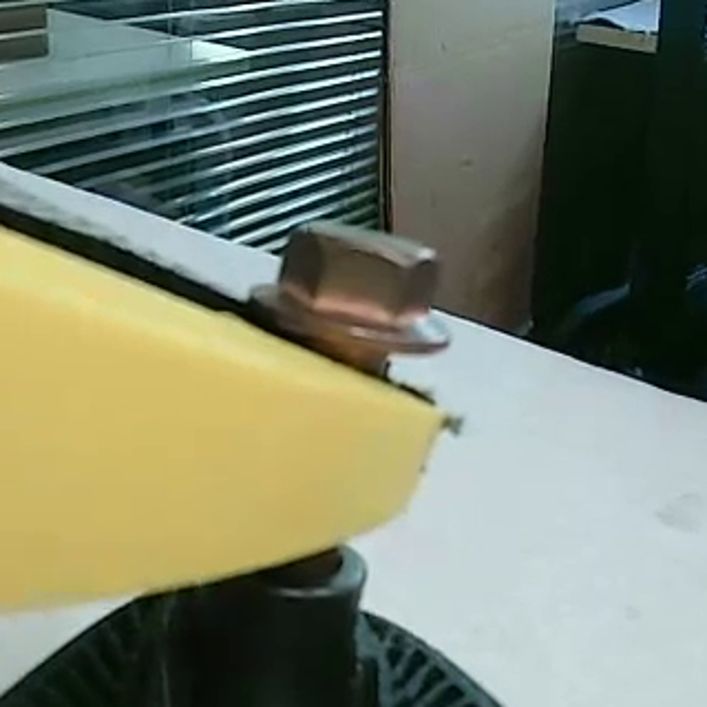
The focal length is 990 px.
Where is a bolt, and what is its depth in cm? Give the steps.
Location: (352, 292)
Opposite edges: (334, 355), (385, 235)
Size in the image = sqrt((385 - 334)^2 + (355 - 235)^2) = 130 px
Actual size: about 1.4 cm
Distance from the camera = focal length * actual size / size in the image = 990 * 1.4 / 130 = 10.7 cm
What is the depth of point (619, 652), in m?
0.32
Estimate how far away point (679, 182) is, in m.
0.68
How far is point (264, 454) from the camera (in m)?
0.09
